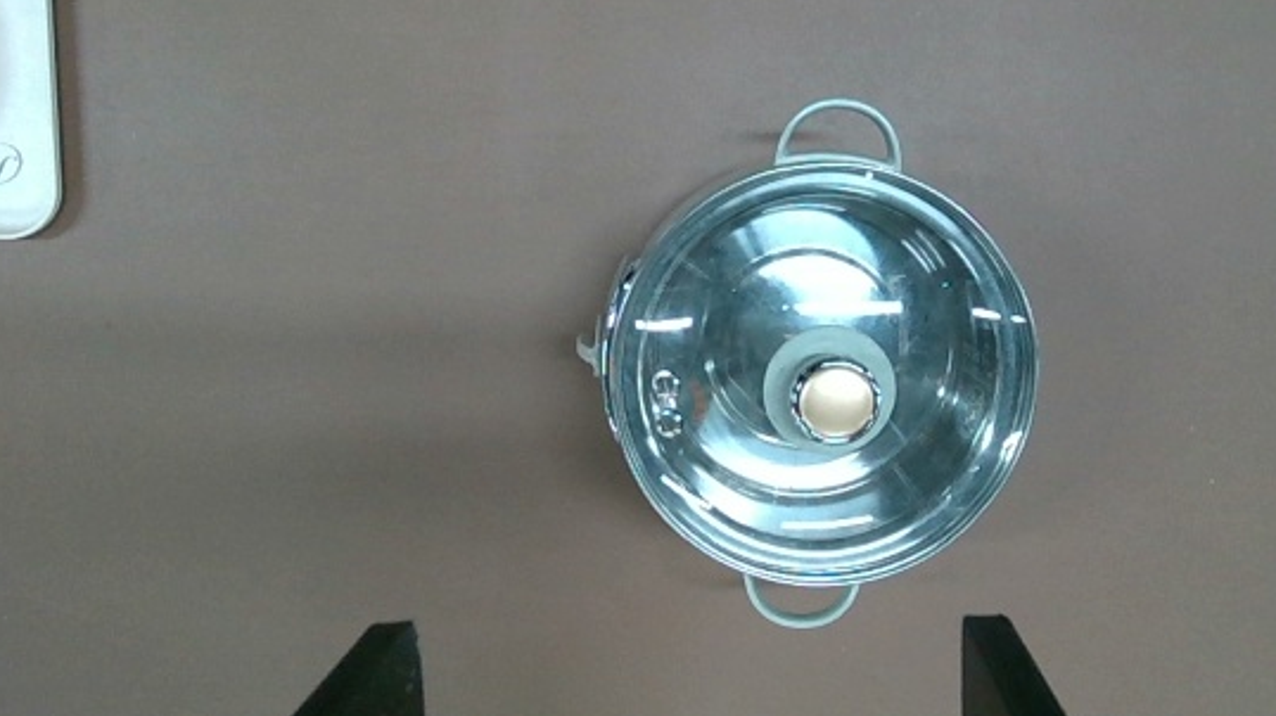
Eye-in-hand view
### Tell me how wide the pot is. Answer in cm.
Maybe 24.7 cm.

### Which lies at the greater depth: the plate or the pot?
The more distant is the plate.

